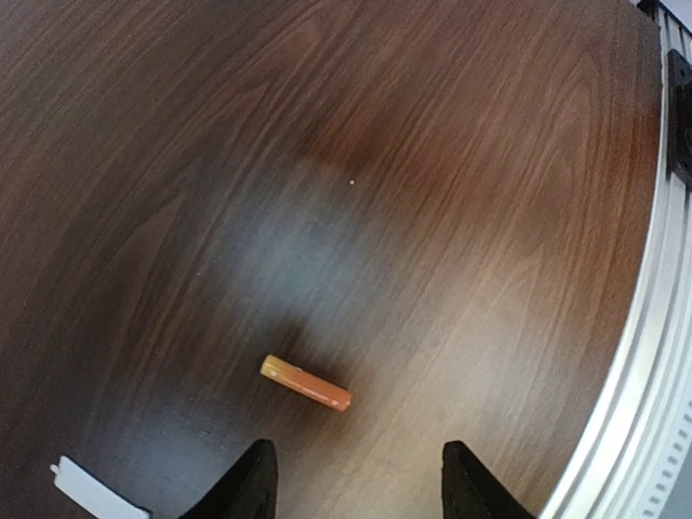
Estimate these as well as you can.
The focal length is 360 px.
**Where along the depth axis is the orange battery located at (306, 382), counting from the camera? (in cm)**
15.9 cm.

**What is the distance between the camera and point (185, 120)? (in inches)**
7.2 in.

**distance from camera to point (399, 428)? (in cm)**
16.8 cm.

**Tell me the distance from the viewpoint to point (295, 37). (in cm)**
20.1 cm.

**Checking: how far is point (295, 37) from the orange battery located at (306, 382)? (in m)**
0.206 m.

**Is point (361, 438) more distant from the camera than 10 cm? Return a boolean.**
True

